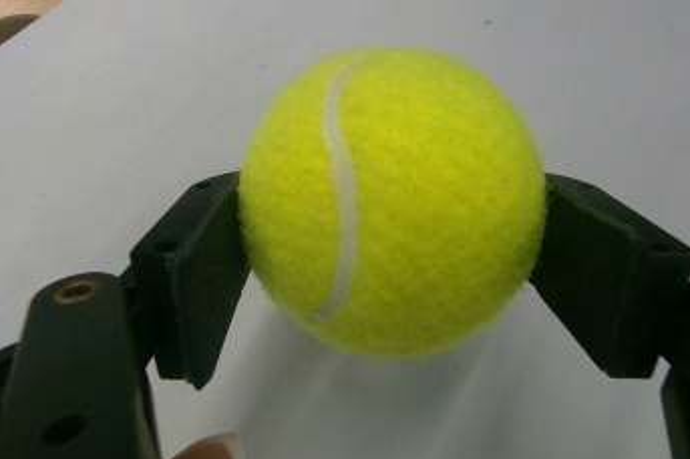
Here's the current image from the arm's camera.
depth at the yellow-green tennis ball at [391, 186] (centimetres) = 8.1
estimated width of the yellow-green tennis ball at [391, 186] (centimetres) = 6.7
